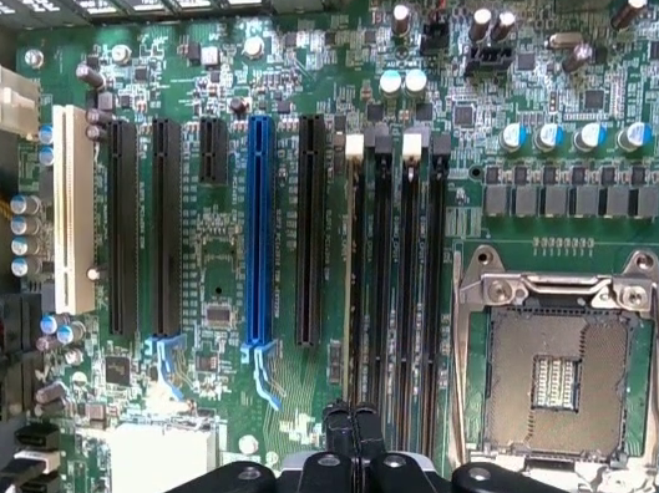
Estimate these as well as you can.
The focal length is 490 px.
<question>Is the bare CPU socket near (553, 364) more than 0.1 meters wide, edge to edge?
[A] No
[B] Yes</question>
<answer>[A] No</answer>
